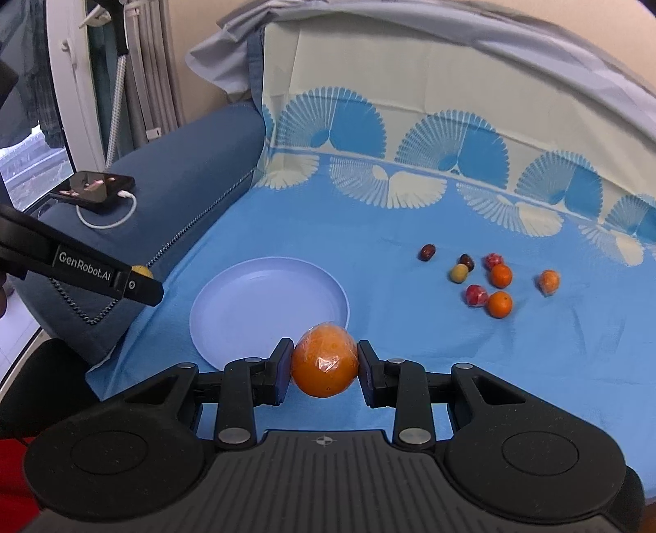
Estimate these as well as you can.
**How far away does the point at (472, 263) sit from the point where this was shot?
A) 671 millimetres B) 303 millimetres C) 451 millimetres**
C

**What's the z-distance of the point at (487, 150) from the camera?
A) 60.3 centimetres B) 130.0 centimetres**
A

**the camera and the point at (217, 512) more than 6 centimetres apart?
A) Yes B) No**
B

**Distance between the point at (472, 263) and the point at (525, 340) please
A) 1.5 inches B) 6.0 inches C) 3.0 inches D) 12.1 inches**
B

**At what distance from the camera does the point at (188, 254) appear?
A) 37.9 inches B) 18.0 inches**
B

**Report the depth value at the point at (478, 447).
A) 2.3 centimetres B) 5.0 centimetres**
B

